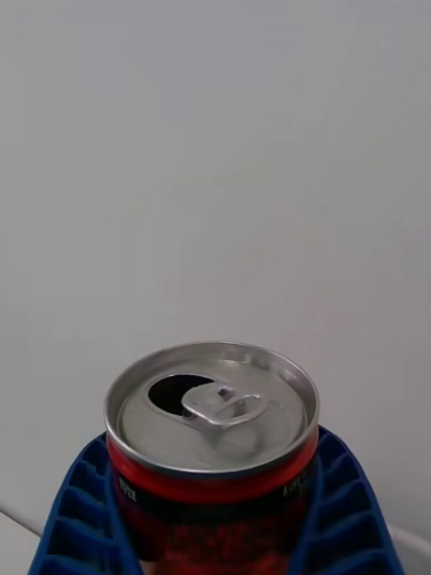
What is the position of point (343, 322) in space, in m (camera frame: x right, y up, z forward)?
(0.066, -0.018, 0.216)

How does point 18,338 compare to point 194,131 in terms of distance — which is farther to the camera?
point 18,338

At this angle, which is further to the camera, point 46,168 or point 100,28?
point 46,168

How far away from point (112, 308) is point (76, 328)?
0.043 m

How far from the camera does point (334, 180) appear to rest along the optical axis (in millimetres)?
195

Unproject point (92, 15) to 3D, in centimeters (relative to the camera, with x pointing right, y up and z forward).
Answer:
(-6.4, 14.1, 22.0)

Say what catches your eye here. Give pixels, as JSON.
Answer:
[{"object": "can", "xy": [213, 469]}]

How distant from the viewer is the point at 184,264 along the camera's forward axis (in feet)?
0.805

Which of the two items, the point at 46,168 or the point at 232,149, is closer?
the point at 232,149

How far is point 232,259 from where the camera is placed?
0.755 feet

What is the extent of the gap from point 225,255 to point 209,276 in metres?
0.017

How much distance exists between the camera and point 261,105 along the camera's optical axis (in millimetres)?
196

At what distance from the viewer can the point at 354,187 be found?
192 millimetres

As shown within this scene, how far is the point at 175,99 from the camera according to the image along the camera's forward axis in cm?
21.4

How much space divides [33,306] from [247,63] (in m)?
0.236

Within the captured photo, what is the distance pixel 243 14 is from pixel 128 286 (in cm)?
16.2

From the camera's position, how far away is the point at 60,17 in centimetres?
22.9

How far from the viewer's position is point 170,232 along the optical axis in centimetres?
24.2
